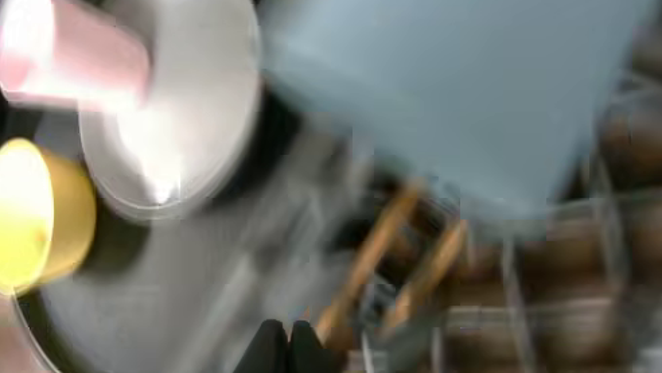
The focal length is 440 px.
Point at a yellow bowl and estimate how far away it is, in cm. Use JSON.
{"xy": [38, 204], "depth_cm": 40.5}
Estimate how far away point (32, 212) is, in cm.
40.5
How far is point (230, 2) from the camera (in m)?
0.30
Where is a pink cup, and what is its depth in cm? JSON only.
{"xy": [70, 61], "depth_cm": 27.7}
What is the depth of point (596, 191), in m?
0.17
